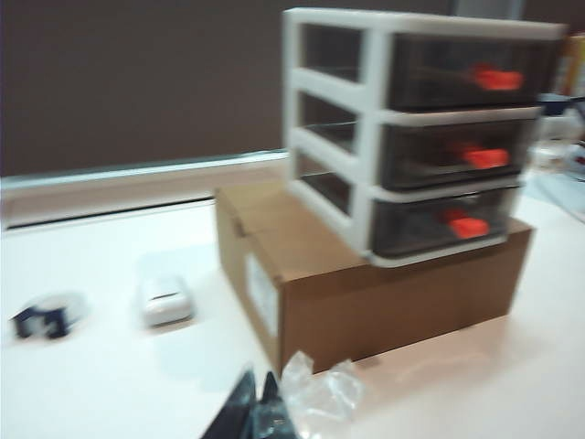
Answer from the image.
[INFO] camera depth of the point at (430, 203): 282 millimeters
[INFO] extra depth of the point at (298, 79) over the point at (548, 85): 74 millimeters
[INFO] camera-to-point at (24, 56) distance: 527 millimeters
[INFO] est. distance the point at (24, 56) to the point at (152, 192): 230 millimeters
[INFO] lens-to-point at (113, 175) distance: 636 millimeters
